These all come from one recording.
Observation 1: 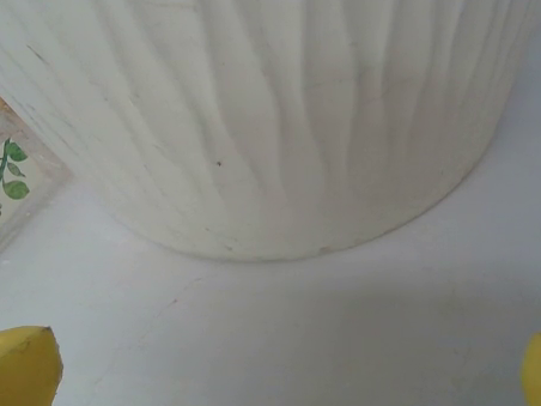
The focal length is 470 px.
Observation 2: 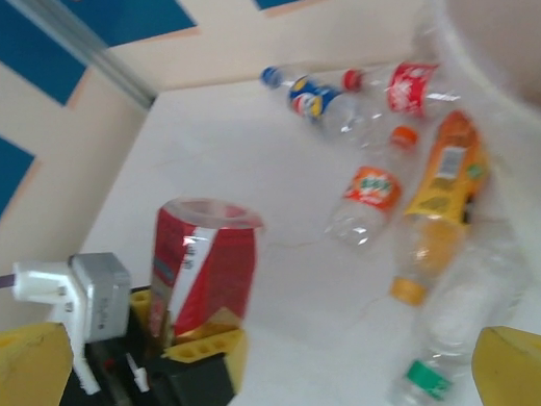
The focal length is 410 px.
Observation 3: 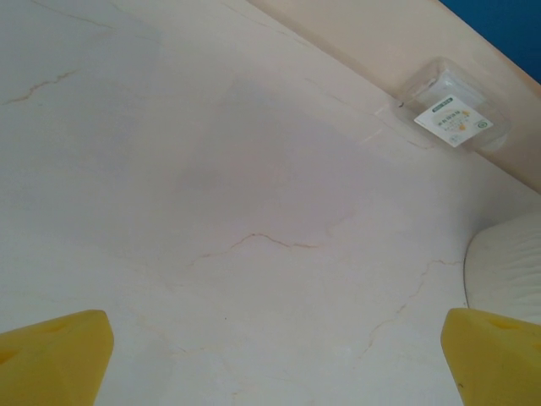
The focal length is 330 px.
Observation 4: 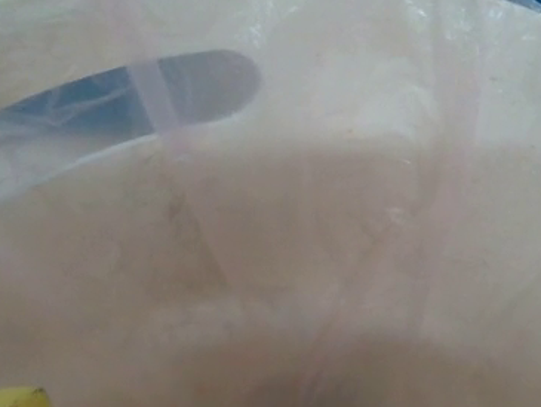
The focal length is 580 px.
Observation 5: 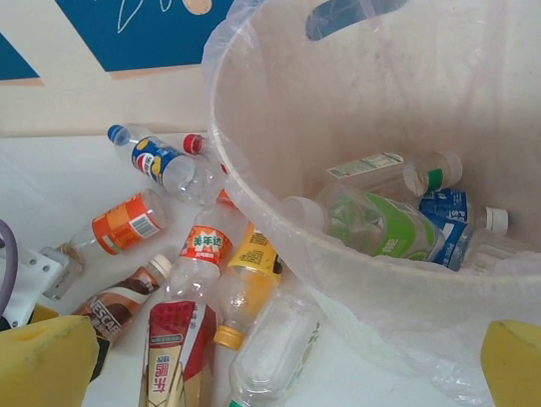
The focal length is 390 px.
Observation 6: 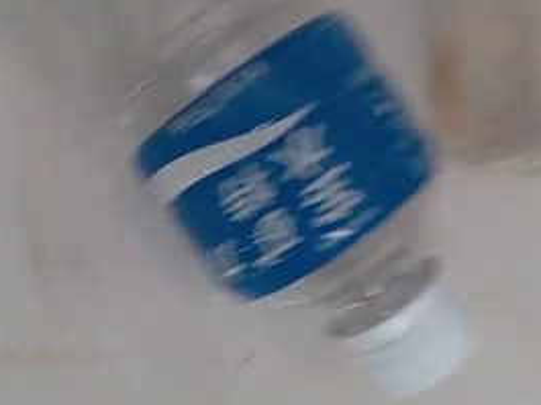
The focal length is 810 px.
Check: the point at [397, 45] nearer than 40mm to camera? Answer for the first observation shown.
no
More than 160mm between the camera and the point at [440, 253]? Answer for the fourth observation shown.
yes
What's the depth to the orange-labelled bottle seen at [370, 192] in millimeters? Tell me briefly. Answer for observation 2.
In camera coordinates, the orange-labelled bottle seen at [370, 192] has a depth of 435mm.
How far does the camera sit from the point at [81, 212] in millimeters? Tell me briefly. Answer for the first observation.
The camera is separated from the point at [81, 212] by 217mm.
